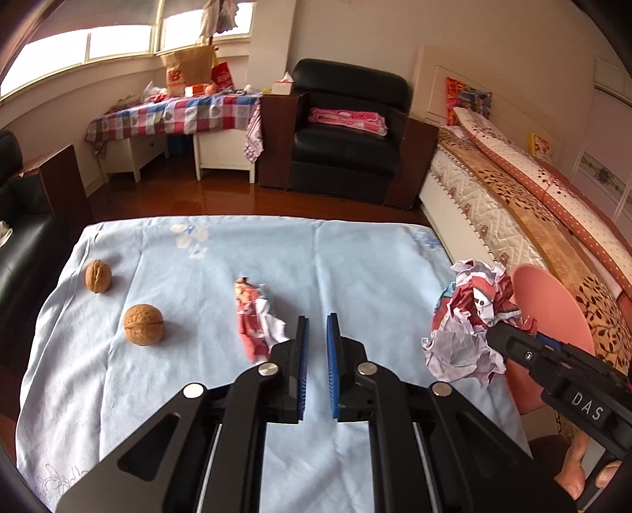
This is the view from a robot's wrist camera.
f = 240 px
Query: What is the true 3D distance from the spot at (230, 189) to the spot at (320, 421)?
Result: ~1.361 metres
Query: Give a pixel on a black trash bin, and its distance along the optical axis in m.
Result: No black trash bin in view
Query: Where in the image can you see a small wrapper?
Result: (253, 316)
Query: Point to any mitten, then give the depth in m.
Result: No mitten in view
